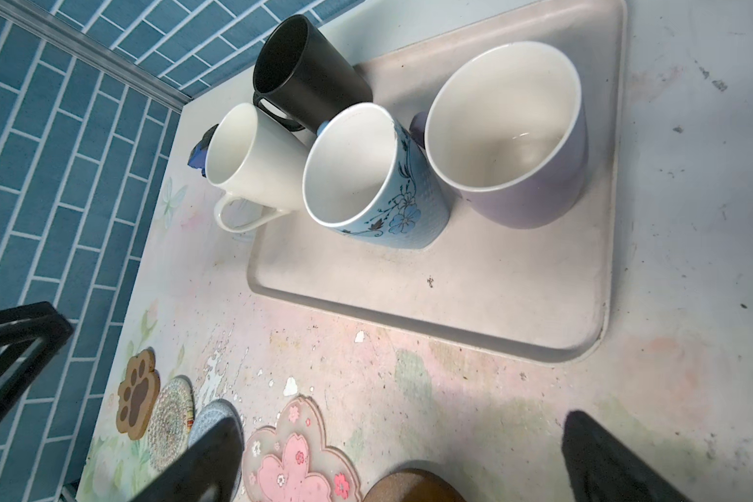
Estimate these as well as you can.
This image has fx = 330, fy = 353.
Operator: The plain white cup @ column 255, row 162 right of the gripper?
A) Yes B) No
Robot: B)
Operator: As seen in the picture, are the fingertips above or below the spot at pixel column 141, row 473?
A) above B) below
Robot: A)
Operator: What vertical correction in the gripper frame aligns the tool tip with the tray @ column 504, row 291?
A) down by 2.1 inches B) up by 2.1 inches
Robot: A)
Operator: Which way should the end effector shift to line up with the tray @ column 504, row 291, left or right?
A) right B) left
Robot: A)
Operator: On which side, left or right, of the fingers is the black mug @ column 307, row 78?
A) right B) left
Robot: B)
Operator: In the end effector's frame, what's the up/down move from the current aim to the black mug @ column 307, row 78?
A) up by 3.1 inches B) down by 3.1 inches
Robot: A)
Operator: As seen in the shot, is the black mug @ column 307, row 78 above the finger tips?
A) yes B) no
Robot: A)
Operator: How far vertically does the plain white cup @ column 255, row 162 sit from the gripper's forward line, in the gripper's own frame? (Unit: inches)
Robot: Up by 0.6 inches.
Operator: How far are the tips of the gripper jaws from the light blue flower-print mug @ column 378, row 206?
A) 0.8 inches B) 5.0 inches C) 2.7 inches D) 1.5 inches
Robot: B)
